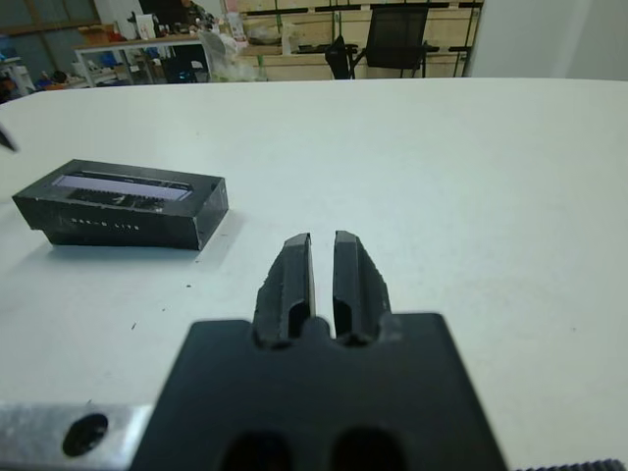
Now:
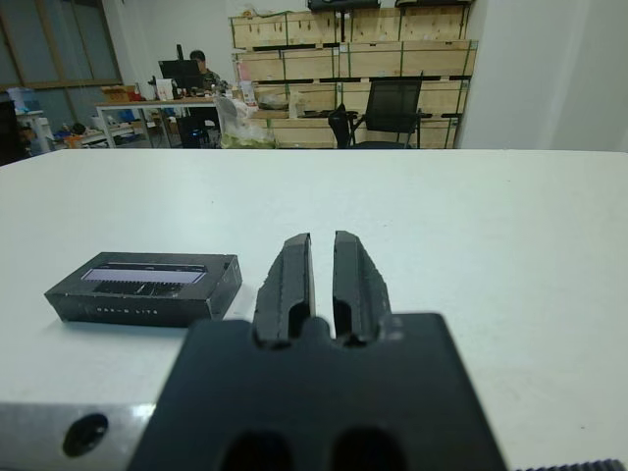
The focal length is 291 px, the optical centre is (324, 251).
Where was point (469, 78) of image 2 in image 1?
[480, 5]
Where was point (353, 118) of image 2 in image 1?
[353, 52]
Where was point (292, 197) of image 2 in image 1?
[283, 128]
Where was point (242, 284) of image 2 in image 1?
[229, 209]
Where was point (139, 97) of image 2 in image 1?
[119, 37]
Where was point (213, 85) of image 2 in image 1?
[198, 20]
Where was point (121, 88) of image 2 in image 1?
[99, 28]
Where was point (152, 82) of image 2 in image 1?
[132, 20]
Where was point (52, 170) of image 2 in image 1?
[31, 111]
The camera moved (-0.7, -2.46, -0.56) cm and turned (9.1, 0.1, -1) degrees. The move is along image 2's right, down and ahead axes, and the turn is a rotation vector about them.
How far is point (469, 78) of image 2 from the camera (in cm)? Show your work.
Same point in image 1: (480, 5)
Lens distortion: too large to triangulate
Estimated depth ~ 223.4 cm
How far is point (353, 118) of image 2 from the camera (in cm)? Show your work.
Same point in image 1: (353, 52)
Lens distortion: small
Without the rotation = (353, 52) rotated by (-9.1, -0.1, 1) degrees = (353, 114)
Parallax in y = 114 - 118 = -4 px, too small to triangulate
Estimated depth ~ 225.5 cm
